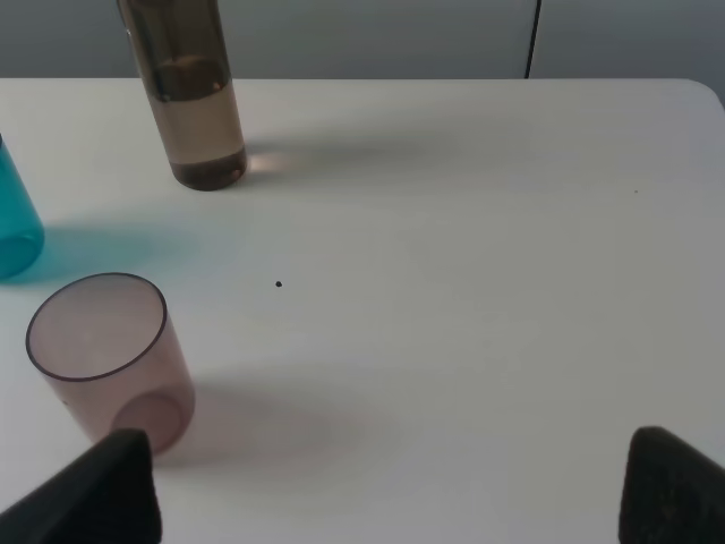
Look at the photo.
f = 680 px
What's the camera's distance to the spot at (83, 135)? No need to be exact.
625 millimetres, roughly.

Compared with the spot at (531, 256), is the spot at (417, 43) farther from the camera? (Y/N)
Y

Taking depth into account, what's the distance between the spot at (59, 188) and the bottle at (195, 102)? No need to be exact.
About 156 millimetres.

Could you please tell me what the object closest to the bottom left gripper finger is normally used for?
It is a cup, which is normally used for holding drinks.

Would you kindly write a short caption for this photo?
Translucent containers gathered at the left side of a pale tabletop, seen from between two dark gripper fingers.

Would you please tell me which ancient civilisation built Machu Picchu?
Machu Picchu was built by the Inca civilisation in the fifteenth century.

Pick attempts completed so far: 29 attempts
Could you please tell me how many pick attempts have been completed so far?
So far, 29 pick attempts have been completed.

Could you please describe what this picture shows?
It shows a mostly empty white table with a translucent pink cup, a partly visible teal container and a tall brownish container on the left, and two dark gripper fingers at the bottom edge.

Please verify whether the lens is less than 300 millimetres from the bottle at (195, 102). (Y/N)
N

